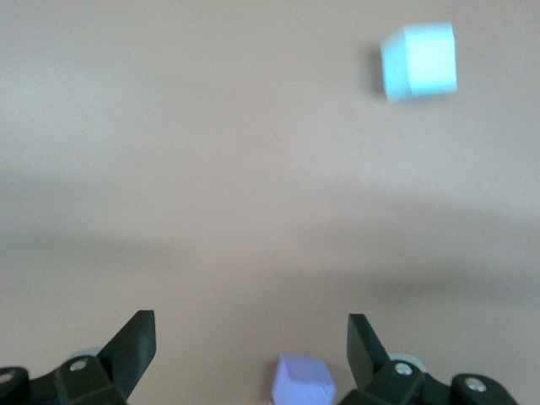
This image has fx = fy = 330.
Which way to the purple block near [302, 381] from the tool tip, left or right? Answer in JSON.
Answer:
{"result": "right"}
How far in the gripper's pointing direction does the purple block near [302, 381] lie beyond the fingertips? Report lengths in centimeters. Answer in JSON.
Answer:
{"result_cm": 22.4}
